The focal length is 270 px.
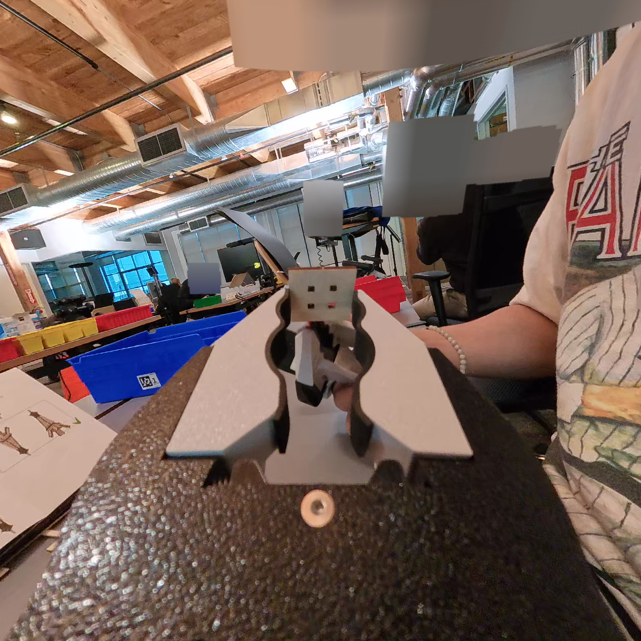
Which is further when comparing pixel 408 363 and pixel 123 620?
pixel 408 363

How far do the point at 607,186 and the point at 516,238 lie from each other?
97.4cm

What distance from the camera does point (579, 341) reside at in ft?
0.71

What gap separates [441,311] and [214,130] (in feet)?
12.23

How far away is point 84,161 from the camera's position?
425.5cm

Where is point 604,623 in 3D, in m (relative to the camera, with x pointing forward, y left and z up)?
(0.041, -0.043, -0.046)

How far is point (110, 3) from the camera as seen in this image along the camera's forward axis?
2353 millimetres

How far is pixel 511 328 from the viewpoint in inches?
12.97

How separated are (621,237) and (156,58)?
13.919 feet

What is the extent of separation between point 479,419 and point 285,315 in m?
0.09

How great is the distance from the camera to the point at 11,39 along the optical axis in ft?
8.17

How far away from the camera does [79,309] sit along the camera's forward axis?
205.0 centimetres

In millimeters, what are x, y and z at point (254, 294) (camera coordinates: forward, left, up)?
(3908, 952, 376)

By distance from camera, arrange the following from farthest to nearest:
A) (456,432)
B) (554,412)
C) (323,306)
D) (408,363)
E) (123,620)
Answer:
(554,412), (323,306), (408,363), (456,432), (123,620)

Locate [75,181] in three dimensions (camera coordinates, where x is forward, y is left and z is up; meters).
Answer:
(3.872, 3.484, 1.970)

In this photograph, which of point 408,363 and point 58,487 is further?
point 58,487

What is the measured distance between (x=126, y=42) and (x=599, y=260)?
12.937ft

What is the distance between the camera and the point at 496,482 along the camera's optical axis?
0.06 m

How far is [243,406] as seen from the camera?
7.4 cm

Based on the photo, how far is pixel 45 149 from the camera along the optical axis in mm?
3825

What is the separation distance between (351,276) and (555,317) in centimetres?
31.1

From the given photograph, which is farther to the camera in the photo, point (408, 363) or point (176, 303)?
point (176, 303)

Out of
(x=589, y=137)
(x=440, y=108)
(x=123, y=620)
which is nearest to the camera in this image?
(x=123, y=620)
